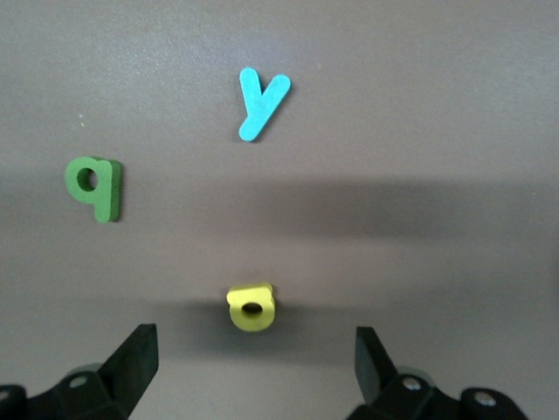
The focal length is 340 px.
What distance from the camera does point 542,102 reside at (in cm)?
16.1

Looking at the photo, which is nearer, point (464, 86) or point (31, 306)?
point (464, 86)

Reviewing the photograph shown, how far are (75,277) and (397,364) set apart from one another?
0.189 m

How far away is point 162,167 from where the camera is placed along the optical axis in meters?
0.173

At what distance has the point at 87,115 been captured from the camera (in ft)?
0.554

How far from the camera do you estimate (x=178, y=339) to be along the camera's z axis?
194 mm

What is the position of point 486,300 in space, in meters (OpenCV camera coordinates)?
(0.112, 0.049, 0.183)

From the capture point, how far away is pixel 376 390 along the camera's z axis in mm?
116

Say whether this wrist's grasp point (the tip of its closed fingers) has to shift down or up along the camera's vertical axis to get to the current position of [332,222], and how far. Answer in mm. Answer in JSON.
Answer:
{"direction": "up", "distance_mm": 54}

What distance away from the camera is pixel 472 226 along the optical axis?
174mm

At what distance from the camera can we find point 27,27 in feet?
0.528

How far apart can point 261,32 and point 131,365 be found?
0.499ft

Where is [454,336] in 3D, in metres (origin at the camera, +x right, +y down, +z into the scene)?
(0.097, 0.070, 0.188)

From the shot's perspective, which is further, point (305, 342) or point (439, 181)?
point (305, 342)

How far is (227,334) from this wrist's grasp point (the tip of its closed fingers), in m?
0.037

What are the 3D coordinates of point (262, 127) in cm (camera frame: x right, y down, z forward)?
(-0.9, -4.1, 16.4)

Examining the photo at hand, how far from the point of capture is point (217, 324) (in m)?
0.191

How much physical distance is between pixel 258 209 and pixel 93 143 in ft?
0.297

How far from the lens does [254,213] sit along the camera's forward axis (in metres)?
0.177

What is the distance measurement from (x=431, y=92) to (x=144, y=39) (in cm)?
14.0

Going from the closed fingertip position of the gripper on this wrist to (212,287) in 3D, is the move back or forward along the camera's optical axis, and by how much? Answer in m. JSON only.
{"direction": "forward", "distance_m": 0.023}

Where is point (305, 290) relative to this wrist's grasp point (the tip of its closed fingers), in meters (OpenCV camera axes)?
(0.024, -0.017, 0.021)

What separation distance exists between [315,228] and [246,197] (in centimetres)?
4.0

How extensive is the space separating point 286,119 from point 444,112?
0.077 meters
